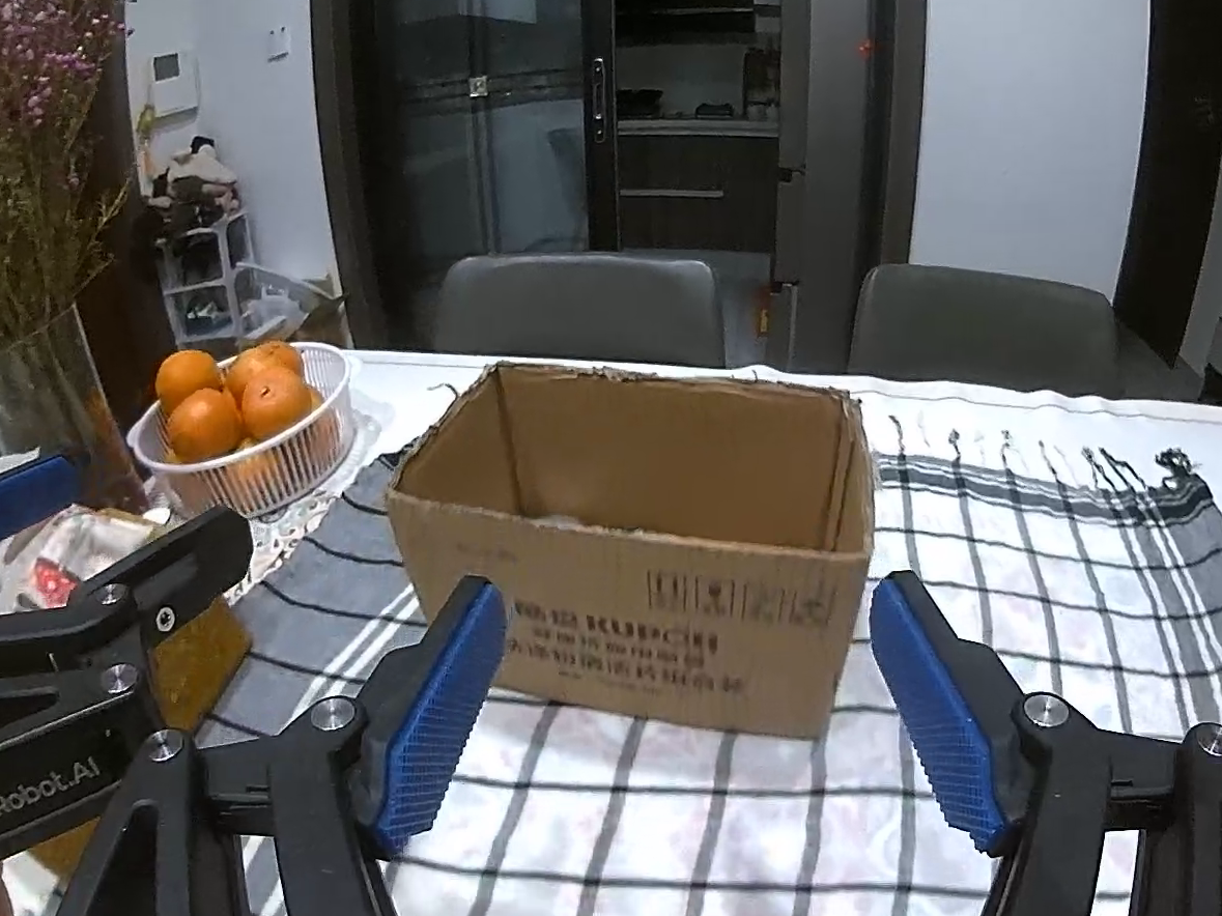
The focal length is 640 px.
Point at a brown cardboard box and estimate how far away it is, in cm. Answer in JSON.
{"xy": [673, 542], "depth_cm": 25.7}
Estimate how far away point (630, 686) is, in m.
0.319
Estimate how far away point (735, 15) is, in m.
3.009
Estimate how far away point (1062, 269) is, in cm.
136.4
